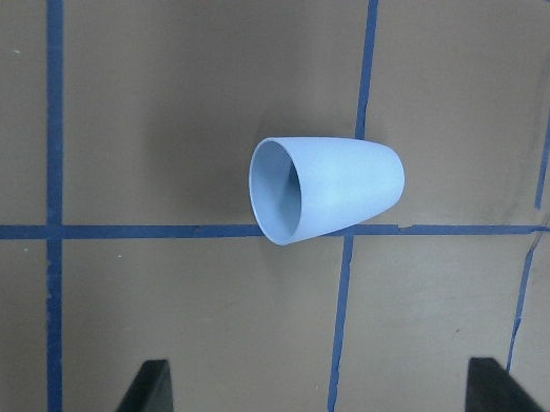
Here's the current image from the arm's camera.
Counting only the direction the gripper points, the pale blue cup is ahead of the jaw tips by 20.1 cm.
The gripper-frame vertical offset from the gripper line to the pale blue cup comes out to 4.4 cm up.
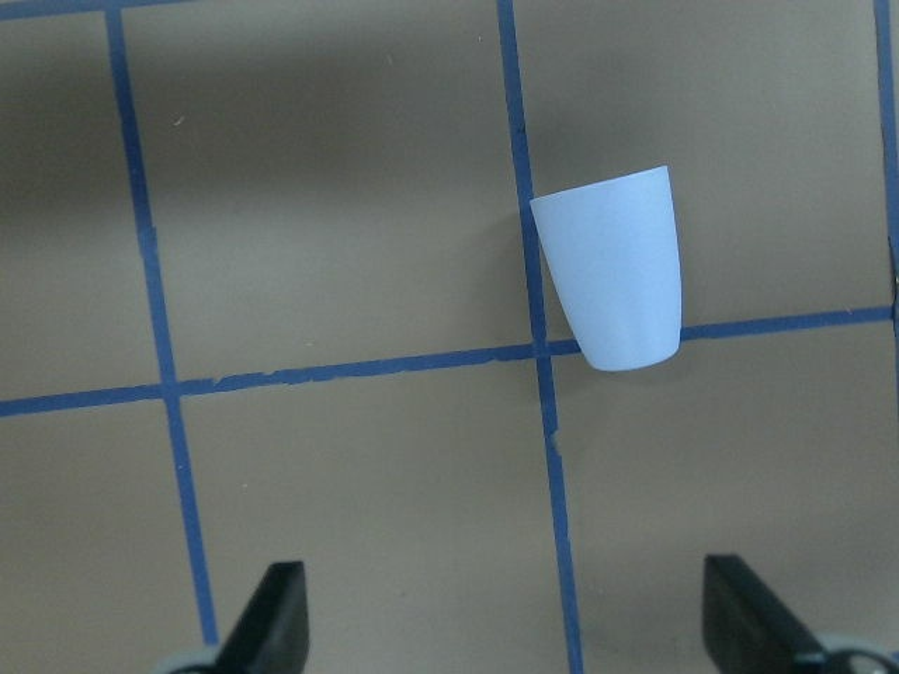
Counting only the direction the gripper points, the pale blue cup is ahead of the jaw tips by 19.5 cm.
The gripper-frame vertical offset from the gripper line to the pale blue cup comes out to 9.4 cm up.
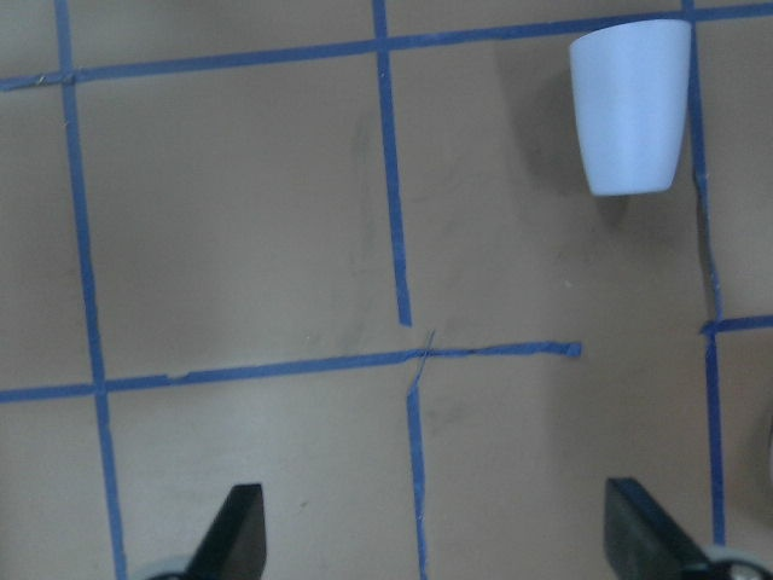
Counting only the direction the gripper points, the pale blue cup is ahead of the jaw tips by 22.4 cm.
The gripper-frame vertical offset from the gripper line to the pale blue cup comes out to 18.1 cm up.
